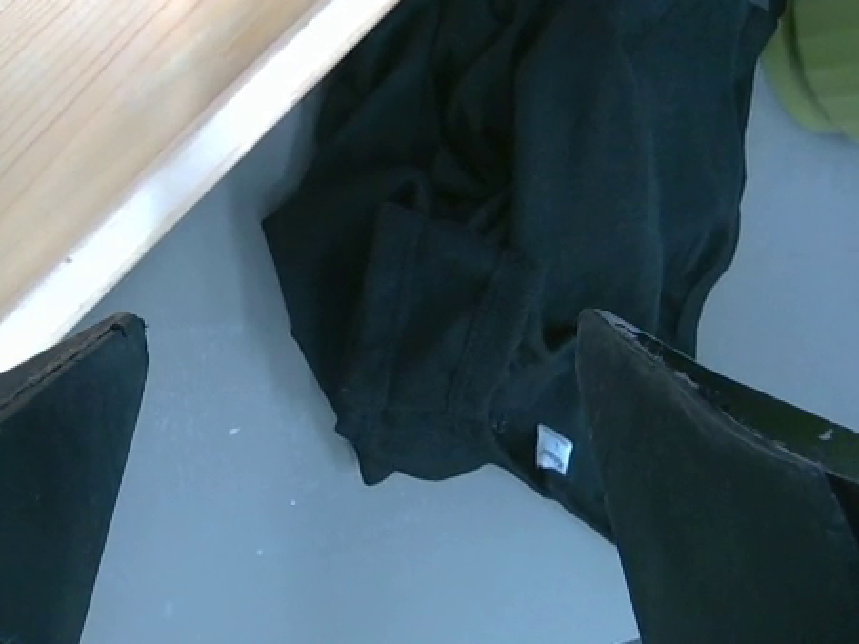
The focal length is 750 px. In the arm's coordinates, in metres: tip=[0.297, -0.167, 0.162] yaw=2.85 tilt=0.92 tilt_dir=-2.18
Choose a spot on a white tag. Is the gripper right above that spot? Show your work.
White tag: at (553, 446)
Where the gripper would land: (219, 280)
Gap right in the picture ≈ 0.125 m
Gap up in the picture ≈ -0.067 m
Picture right, in the arm's axes = (cos(yaw), sin(yaw)) = (cos(2.85), sin(2.85)) = (-0.958, 0.287)
Picture up, in the arm's axes = (-sin(yaw), cos(yaw)) = (-0.287, -0.958)
Move = gap right × picture right + gap up × picture up = 0.125 × (-0.958, 0.287) + (-0.067) × (-0.287, -0.958) = (-0.101, 0.100) m
Target = tip + move = (0.297, -0.167) + (-0.101, 0.100) = (0.196, -0.067) m
Length of the move = √((-0.101)² + 0.100²) = 0.142 m
Lined up (within 0.02 m)? 0.142 ≥ 0.02, so no
